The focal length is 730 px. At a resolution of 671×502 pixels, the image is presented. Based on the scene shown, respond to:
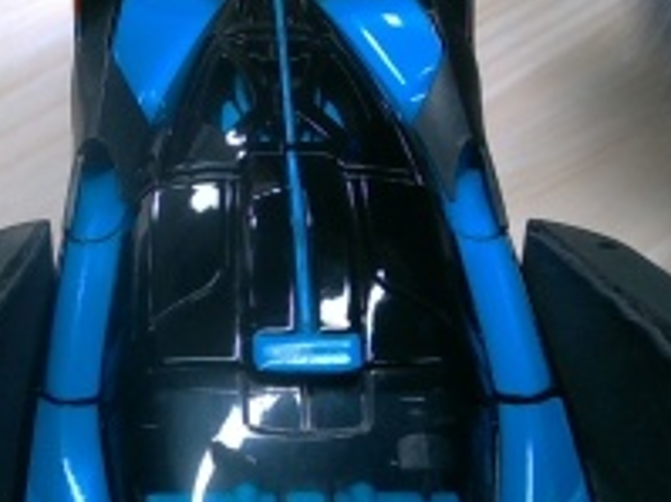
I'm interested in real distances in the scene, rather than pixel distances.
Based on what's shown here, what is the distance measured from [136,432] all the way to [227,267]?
0.071 feet

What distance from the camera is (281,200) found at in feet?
0.295

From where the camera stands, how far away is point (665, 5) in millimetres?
257

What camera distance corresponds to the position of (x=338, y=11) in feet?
0.332

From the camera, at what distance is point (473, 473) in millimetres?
84

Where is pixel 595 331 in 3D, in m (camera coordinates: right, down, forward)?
(0.027, 0.008, 0.084)

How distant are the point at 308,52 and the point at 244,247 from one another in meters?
0.029

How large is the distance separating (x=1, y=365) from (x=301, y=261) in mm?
36

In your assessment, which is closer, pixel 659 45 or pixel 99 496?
pixel 99 496

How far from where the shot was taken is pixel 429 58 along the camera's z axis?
3.95 inches

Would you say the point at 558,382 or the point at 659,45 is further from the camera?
the point at 659,45

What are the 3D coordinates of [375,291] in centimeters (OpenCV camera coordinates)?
(0.4, 0.5, 8.9)

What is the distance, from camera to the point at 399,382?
86 mm

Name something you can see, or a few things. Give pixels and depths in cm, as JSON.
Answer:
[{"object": "blue toy car", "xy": [288, 325], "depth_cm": 8.5}]

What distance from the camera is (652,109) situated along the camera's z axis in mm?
236

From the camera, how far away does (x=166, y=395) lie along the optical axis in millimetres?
82

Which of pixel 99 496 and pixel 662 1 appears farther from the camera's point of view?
pixel 662 1
